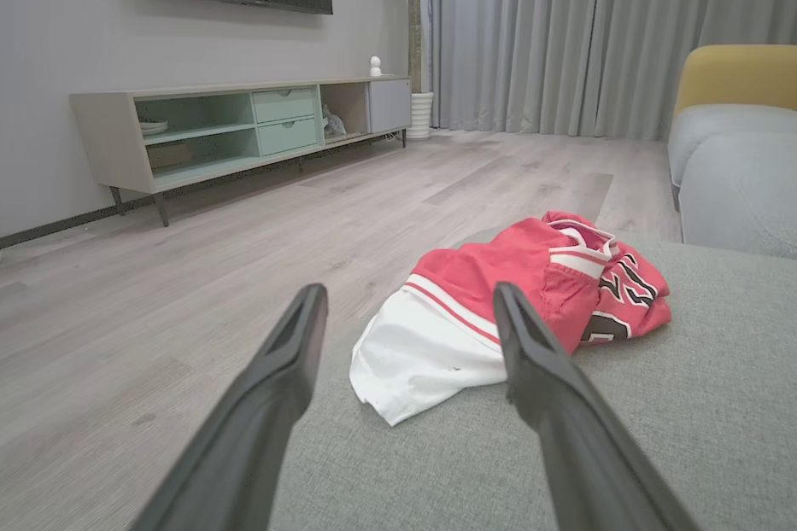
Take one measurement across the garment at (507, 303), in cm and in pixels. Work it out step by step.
Physical size ≈ 24.1 cm
Endpoints: (352, 360), (639, 255)
Size in pixels = √((639 − 352)² + (360 − 255)²) = 306 px
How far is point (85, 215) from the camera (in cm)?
172.3
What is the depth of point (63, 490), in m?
0.63
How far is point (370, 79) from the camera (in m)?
2.58
